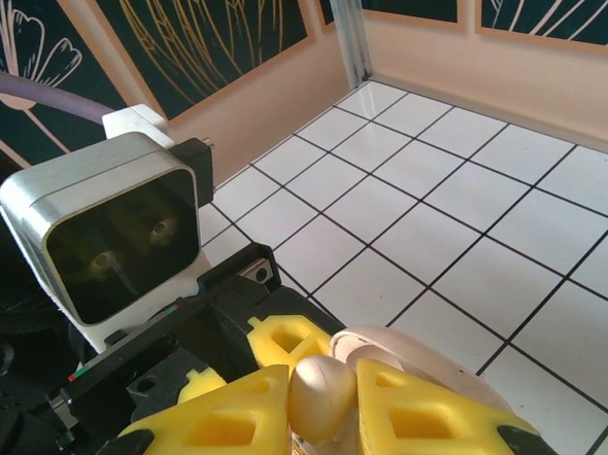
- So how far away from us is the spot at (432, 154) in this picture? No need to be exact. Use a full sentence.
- The picture puts the spot at (432, 154) at a depth of 61 cm.
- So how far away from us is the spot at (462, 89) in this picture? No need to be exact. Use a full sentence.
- The picture puts the spot at (462, 89) at a depth of 70 cm.
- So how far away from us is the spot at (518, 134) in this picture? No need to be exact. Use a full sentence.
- The picture puts the spot at (518, 134) at a depth of 58 cm.
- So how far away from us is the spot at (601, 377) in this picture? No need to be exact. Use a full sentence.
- The picture puts the spot at (601, 377) at a depth of 35 cm.
